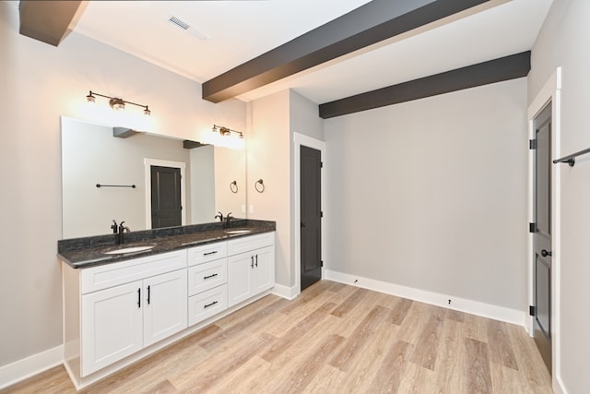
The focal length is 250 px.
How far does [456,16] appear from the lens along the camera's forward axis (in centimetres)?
175

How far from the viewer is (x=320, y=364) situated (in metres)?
1.94

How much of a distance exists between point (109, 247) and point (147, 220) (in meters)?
0.40

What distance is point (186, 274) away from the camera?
2240 millimetres

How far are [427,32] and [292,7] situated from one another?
118 centimetres

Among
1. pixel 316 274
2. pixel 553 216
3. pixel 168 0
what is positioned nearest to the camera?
pixel 168 0

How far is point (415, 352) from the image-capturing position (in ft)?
6.87

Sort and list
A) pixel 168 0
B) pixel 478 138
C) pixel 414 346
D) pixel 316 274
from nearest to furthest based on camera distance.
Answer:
pixel 168 0, pixel 414 346, pixel 478 138, pixel 316 274

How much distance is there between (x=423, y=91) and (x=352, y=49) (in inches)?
55.2

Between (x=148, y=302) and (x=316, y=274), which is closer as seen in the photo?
(x=148, y=302)

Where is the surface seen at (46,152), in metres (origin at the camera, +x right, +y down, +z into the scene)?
(-1.88, -0.34, 1.87)

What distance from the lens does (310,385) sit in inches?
68.7

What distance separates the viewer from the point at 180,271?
2186 millimetres

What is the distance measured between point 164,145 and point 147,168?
31cm

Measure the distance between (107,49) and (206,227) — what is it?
6.37 ft

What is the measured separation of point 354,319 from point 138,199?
2.49 m

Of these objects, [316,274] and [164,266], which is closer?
[164,266]

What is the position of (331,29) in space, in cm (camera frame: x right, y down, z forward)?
(27, -126, 185)

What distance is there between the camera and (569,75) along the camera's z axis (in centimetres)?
147

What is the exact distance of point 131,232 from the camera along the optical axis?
2299 millimetres

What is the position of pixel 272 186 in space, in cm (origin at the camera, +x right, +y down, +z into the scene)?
(-30, -13, 327)

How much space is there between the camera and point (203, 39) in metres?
1.17

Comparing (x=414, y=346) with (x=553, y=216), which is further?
(x=414, y=346)
